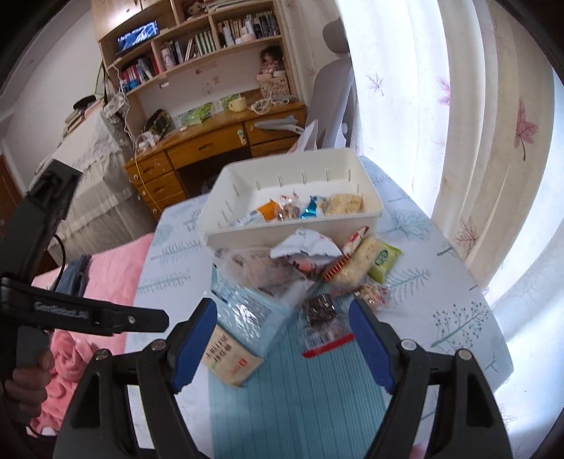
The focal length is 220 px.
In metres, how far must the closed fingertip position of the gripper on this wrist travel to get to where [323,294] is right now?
0.18

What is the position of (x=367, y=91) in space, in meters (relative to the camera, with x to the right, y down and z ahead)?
(0.214, -0.384, 0.418)

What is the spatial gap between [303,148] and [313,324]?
0.63m

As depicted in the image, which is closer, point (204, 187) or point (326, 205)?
point (326, 205)

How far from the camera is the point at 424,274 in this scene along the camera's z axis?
301mm

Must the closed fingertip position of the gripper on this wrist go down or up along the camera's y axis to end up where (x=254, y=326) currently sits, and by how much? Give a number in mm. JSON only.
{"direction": "down", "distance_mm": 77}

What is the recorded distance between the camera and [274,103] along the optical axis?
1.07 metres

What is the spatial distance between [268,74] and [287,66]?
0.600 feet

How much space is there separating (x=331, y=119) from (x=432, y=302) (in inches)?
23.77

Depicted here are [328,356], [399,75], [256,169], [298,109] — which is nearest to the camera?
[328,356]

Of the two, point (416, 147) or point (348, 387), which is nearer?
point (348, 387)

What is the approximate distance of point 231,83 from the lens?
1.24 m

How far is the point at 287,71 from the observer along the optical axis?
1.11 m

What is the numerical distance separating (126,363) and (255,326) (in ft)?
0.75

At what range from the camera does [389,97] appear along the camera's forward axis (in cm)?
36.8

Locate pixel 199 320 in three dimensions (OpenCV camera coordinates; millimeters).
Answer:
(-40, 37, 93)

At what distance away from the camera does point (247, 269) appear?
26.2 cm

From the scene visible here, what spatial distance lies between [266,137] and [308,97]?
33.5cm

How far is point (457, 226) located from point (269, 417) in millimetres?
421

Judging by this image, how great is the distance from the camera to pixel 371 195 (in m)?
0.35

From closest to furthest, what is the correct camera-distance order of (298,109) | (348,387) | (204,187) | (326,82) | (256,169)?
(348,387) < (256,169) < (326,82) < (298,109) < (204,187)

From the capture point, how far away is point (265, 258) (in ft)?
0.93

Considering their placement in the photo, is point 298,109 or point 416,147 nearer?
point 416,147

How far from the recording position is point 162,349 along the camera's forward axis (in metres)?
0.07

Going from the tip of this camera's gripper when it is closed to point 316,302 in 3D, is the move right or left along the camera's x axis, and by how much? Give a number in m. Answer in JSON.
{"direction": "right", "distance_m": 0.045}

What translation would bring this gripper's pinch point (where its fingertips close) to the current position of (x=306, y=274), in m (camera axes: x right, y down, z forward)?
(0.031, 0.009, 0.175)

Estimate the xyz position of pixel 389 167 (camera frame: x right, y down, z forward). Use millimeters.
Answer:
(279, -199, 494)
